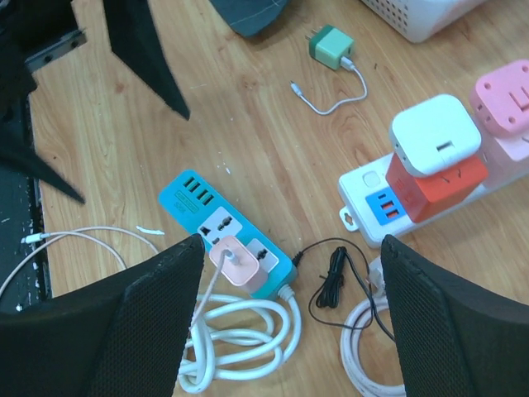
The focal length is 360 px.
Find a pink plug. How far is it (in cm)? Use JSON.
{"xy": [242, 270], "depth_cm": 28.3}
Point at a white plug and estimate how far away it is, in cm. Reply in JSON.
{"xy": [434, 132], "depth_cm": 28.9}
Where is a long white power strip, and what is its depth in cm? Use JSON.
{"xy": [361, 182], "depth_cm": 36.3}
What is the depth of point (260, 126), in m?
0.429
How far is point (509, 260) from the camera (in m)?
0.356
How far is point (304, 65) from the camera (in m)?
0.463
